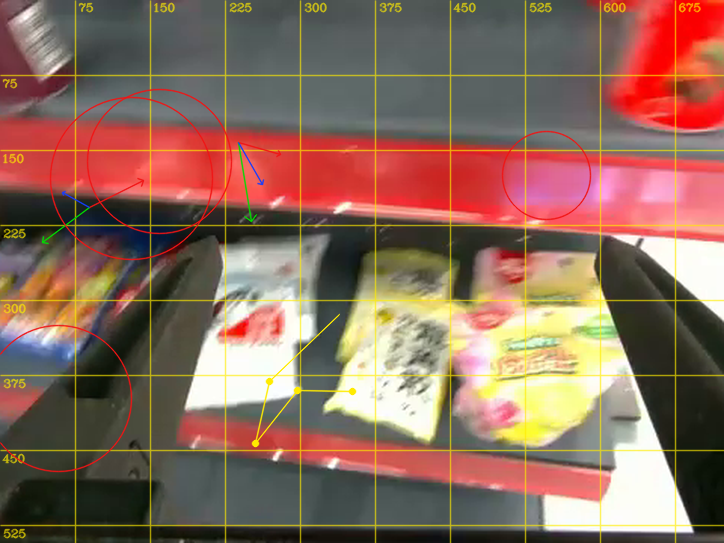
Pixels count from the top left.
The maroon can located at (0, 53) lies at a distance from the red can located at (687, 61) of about 346 mm.
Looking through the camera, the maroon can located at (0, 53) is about 270 mm away.
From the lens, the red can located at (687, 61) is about 224 mm away.
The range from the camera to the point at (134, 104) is 290 mm.
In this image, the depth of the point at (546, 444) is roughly 568 mm.
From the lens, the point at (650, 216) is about 245 mm away.
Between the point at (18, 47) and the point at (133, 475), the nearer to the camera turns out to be the point at (133, 475).
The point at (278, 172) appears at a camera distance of 271 mm.
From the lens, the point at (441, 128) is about 253 mm away.
